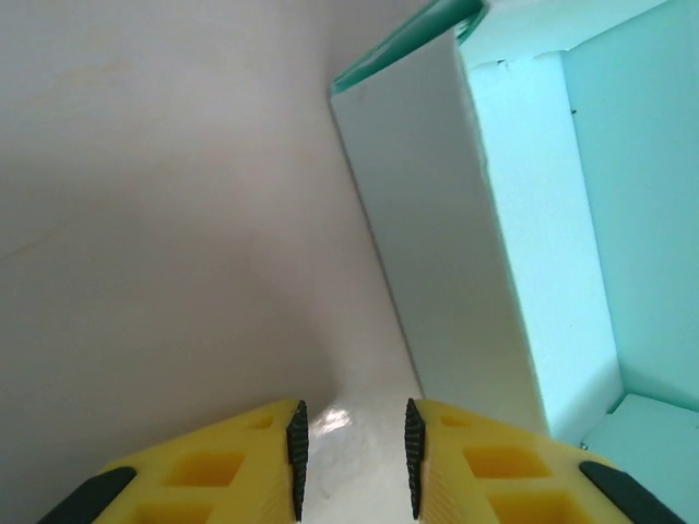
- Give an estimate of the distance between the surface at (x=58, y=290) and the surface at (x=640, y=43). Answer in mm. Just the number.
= 170
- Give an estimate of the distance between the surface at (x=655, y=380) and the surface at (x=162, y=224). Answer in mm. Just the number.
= 194
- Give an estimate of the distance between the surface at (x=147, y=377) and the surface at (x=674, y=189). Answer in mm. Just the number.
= 167
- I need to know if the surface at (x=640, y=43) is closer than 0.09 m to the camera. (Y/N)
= N
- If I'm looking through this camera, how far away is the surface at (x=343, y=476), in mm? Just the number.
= 105
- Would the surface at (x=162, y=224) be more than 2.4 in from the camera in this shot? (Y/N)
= Y
